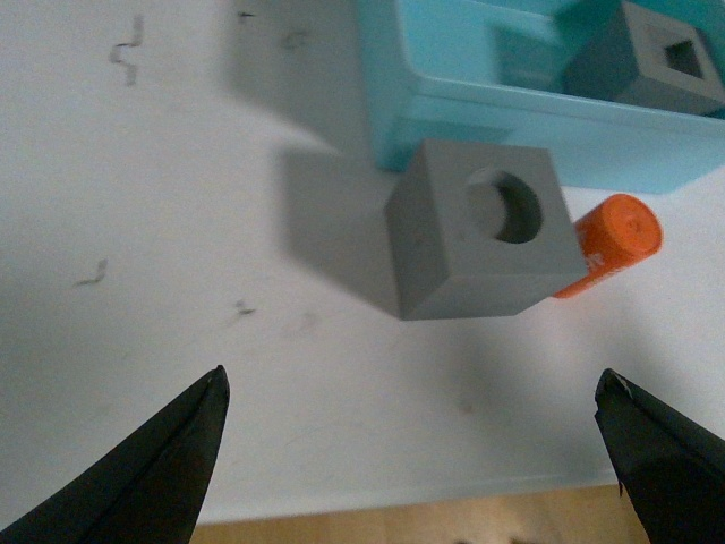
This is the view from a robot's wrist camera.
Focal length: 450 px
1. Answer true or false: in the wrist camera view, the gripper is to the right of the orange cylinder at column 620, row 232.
false
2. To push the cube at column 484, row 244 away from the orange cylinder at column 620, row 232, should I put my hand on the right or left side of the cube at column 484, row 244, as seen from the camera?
right
